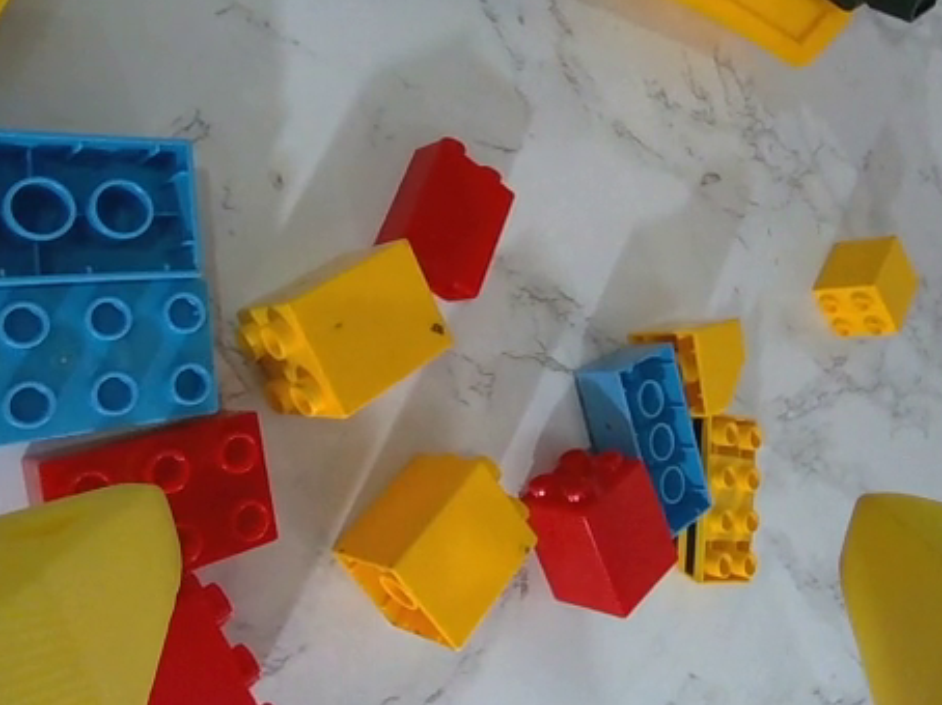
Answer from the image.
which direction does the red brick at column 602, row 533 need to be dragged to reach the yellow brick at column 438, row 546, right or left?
left

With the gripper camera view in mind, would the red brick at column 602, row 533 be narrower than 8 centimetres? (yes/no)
yes

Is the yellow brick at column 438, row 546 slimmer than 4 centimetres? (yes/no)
no

